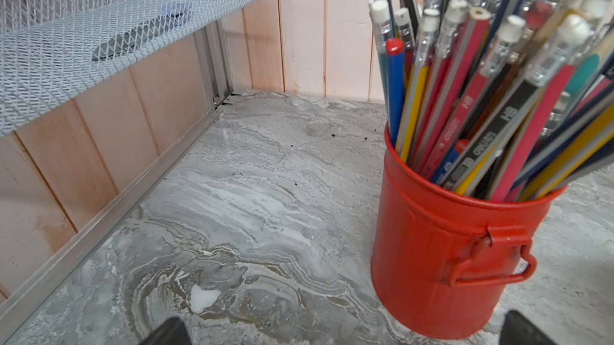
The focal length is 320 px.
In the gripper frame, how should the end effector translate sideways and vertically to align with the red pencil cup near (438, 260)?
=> right 5 centimetres, down 3 centimetres
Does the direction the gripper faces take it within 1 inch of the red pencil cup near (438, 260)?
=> no
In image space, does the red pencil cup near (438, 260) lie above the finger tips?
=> yes
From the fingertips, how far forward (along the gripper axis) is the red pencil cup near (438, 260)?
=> 6 centimetres
